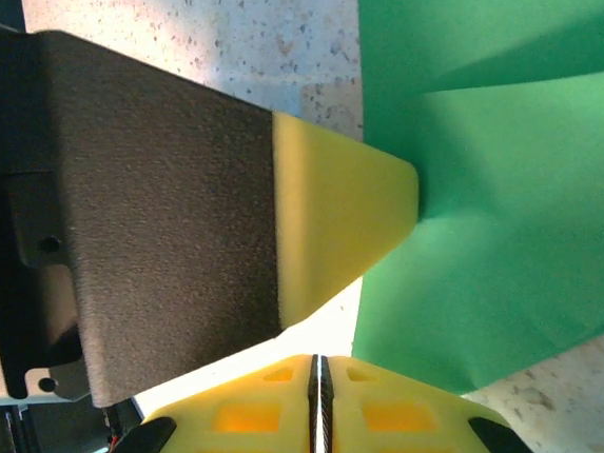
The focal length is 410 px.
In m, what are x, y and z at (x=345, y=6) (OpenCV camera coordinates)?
(0.010, -0.053, 0.097)

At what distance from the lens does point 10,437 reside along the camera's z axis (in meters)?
0.32

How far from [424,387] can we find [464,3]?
7.1cm

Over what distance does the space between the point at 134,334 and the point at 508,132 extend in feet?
0.24

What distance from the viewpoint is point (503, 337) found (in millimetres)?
81

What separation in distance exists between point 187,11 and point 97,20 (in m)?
0.12

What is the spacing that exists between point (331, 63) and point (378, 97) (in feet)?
0.06

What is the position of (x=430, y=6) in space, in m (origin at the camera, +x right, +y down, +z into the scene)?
(0.026, -0.044, 0.081)

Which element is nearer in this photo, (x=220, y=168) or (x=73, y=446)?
(x=220, y=168)

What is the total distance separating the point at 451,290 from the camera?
8.9cm

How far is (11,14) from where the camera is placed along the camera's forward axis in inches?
16.90

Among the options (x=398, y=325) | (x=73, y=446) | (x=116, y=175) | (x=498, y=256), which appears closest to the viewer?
(x=116, y=175)

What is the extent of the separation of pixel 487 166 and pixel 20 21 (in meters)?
0.53

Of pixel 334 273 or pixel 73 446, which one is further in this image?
pixel 73 446

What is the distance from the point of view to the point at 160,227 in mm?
61

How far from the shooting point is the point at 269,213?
0.205 ft

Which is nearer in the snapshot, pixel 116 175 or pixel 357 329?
pixel 116 175

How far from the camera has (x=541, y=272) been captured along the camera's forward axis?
73mm

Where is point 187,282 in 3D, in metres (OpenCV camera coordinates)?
(-0.017, 0.009, 0.064)

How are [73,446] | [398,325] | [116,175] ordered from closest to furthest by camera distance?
[116,175] < [398,325] < [73,446]

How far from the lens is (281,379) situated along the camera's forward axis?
78 millimetres

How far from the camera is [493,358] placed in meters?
0.08

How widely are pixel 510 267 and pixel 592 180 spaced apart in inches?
0.83
